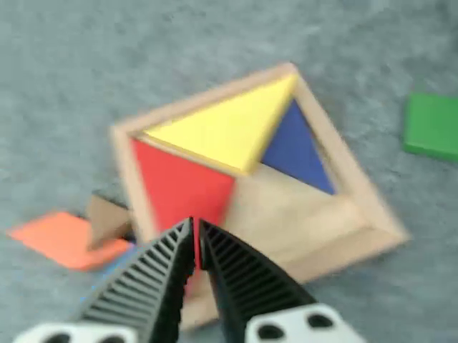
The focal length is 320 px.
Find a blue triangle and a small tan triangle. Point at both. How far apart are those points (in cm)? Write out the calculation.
Blue triangle: at (291, 153), depth ≈ 17.9 cm
Small tan triangle: at (110, 219), depth ≈ 17.1 cm
Gap in the image plane ≈ 10.3 cm
Depth gap = 17.9 - 17.1 = 0.8 cm
Total distance = √(gap in the image plane² + depth gap²) = √(10.3² + 0.8²) = 10.3 cm
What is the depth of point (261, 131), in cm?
17.9
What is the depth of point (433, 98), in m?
0.172
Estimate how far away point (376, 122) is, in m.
0.181
